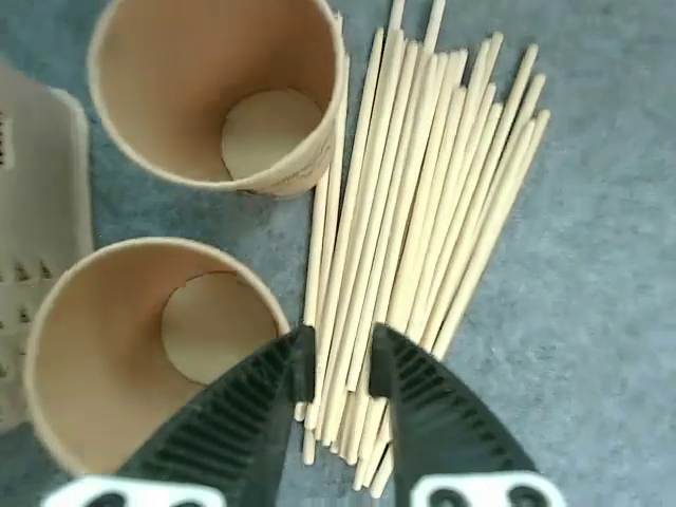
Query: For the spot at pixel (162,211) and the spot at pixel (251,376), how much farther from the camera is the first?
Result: 11.6cm.
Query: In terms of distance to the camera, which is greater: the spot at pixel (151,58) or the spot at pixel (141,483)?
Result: The spot at pixel (151,58).
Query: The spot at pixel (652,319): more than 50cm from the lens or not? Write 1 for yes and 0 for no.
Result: 0
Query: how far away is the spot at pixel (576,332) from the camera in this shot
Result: 22.9cm.
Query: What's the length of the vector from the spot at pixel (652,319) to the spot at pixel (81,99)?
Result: 29.1cm.
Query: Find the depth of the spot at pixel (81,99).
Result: 22.2cm.
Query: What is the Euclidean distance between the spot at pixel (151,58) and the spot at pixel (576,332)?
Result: 21.4cm.
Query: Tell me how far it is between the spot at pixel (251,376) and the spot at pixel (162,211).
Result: 14.1cm.
